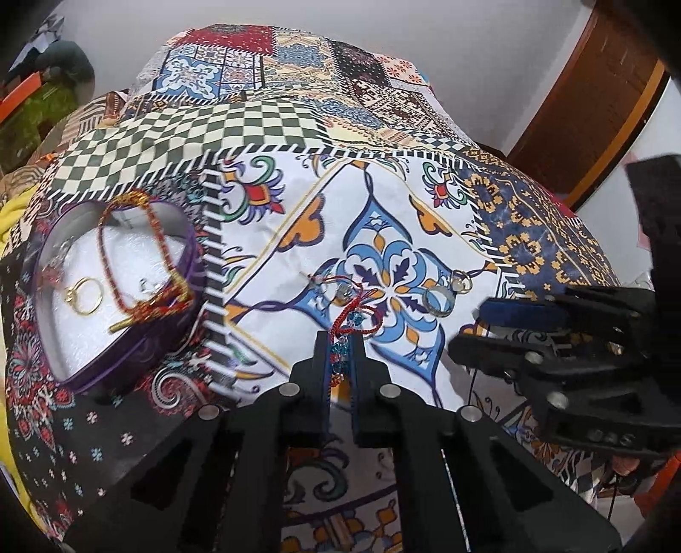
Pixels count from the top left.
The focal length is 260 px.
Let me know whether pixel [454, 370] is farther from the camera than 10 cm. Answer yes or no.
yes
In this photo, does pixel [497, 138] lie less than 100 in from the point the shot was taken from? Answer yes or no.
yes
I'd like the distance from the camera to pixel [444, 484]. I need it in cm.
I'd estimate 4.1 cm.
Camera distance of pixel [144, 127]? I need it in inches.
It's 6.0 in away.
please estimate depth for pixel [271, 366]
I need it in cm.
Pixel [271, 366] sits about 11.0 cm away.
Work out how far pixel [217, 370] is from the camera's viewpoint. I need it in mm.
Pixel [217, 370] sits about 102 mm away.
